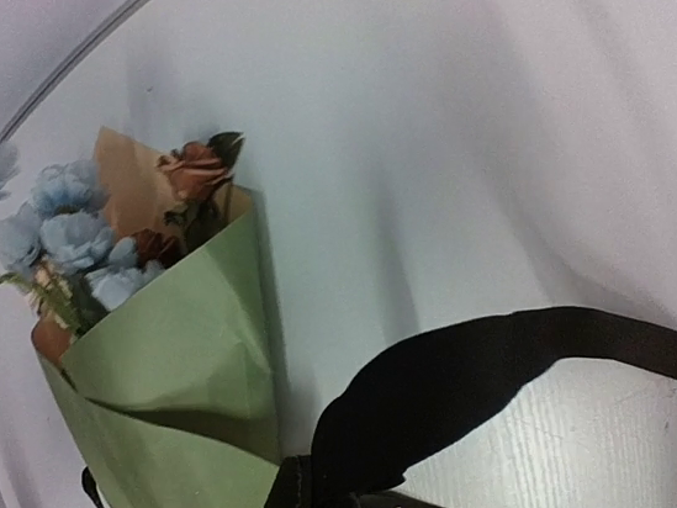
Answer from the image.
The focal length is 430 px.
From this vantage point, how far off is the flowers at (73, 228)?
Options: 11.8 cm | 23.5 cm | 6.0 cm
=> 23.5 cm
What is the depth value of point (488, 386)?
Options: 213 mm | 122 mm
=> 213 mm
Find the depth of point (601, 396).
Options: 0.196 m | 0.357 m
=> 0.196 m
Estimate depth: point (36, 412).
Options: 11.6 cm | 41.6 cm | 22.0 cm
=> 41.6 cm
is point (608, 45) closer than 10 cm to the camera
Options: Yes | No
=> No
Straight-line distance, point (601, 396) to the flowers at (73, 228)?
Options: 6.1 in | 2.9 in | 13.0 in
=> 13.0 in
